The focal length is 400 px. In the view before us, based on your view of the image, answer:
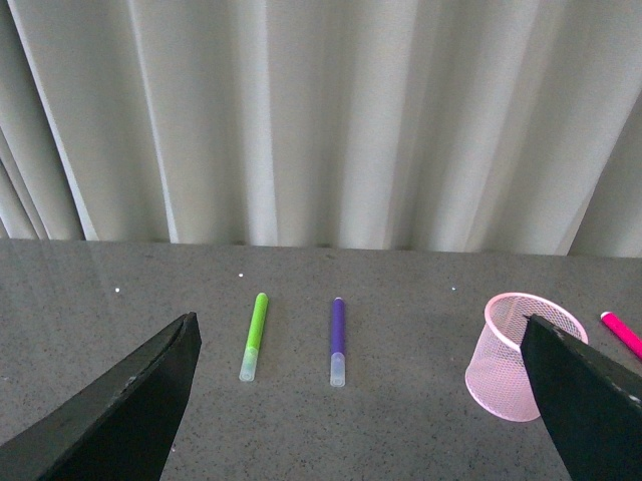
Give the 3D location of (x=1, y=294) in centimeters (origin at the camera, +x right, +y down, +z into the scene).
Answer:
(-42.6, 6.4, 52.9)

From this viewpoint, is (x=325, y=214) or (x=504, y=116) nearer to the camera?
(x=504, y=116)

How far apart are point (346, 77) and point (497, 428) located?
1.471 ft

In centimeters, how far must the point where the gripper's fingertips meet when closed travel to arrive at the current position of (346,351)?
38.1

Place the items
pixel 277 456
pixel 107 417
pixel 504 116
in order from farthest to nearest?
pixel 504 116, pixel 277 456, pixel 107 417

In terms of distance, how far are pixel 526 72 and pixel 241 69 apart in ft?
1.226

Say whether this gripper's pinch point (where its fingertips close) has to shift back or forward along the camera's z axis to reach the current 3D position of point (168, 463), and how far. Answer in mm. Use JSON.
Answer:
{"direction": "forward", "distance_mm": 244}

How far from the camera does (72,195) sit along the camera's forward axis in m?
0.635

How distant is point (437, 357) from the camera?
0.464 metres

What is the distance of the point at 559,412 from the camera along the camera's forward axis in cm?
8.7

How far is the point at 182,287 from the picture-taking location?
21.88 inches

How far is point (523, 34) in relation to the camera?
485mm

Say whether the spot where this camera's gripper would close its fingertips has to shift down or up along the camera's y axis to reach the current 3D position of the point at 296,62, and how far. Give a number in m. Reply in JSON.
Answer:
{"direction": "up", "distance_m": 0.251}

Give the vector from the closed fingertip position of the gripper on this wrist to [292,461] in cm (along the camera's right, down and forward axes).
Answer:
(-3.4, 16.9, 25.0)

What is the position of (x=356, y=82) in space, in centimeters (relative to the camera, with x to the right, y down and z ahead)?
(4.7, -21.7, 52.9)

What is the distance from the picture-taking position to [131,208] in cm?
65.3

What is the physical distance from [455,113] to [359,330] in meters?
0.337

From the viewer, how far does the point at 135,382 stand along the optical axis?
0.072 metres

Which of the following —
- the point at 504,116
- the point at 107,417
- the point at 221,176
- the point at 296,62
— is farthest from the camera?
the point at 221,176

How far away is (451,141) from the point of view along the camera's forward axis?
0.593 metres

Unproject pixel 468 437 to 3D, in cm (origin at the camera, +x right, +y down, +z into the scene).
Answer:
(14.1, 18.3, 37.9)

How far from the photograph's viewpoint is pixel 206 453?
1.163ft

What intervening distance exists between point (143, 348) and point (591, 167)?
2.225 ft

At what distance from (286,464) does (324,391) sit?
0.086m

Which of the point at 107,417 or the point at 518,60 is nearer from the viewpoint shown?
the point at 107,417

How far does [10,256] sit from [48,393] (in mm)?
311

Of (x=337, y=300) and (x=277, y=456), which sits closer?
(x=277, y=456)
